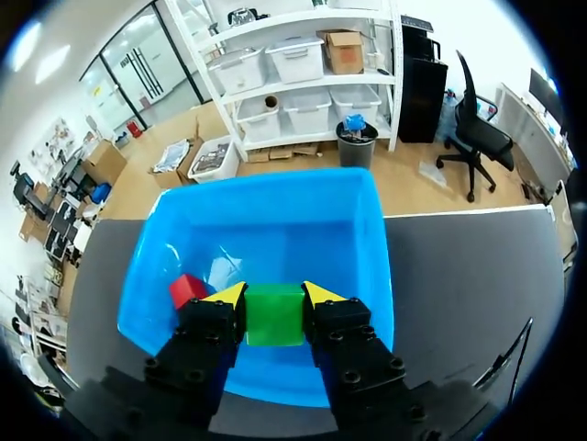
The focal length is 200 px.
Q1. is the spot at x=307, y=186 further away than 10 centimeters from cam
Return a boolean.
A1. True

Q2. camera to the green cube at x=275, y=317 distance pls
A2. 9.3 centimeters

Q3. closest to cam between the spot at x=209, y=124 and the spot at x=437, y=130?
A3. The spot at x=437, y=130

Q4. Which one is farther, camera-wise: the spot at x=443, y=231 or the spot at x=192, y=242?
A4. The spot at x=192, y=242

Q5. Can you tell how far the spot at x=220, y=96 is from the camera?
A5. 103.3 centimeters

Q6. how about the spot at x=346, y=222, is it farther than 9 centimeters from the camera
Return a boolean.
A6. True

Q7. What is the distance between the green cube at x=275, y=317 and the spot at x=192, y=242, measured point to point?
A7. 17.7 centimeters

